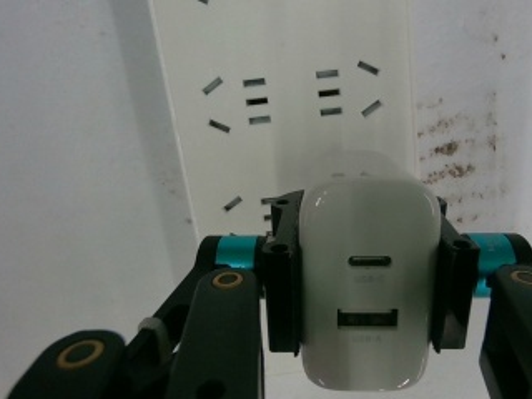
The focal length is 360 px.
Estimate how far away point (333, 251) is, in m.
0.08
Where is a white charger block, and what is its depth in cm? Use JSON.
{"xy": [369, 211], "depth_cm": 7.6}
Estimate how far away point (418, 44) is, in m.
0.15
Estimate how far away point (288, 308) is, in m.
0.08
